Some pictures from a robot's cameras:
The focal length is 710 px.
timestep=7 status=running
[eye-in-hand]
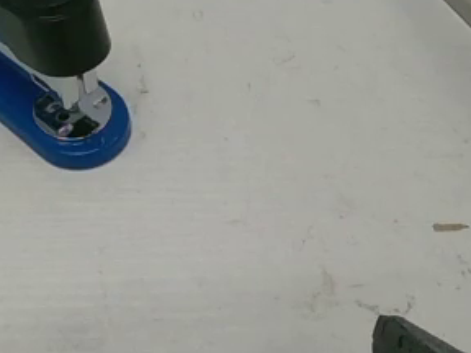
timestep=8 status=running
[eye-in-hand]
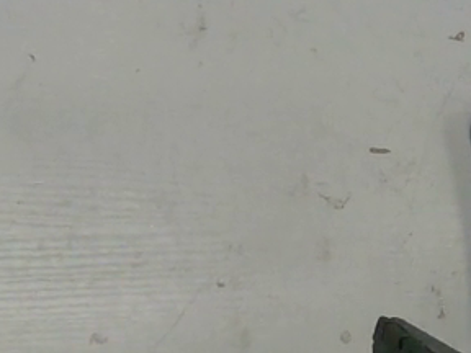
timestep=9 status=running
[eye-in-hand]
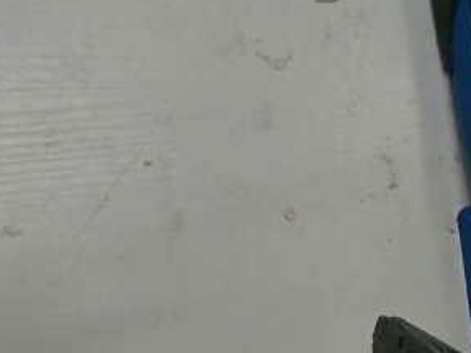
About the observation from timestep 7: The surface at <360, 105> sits 283mm from the camera.
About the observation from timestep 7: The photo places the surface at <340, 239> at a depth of 247mm.
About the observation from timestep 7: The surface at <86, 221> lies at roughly 242mm from the camera.
